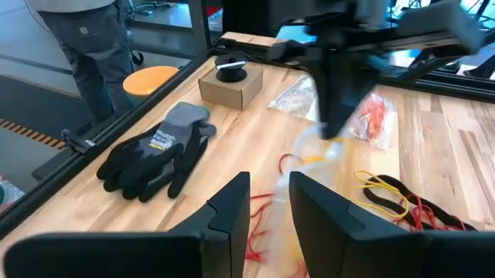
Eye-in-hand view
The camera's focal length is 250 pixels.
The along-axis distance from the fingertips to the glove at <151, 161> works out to 0.273 metres.
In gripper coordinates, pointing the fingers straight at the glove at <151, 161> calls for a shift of 0.169 metres to the left and 0.113 metres down.
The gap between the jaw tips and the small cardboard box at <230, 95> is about 0.431 metres.
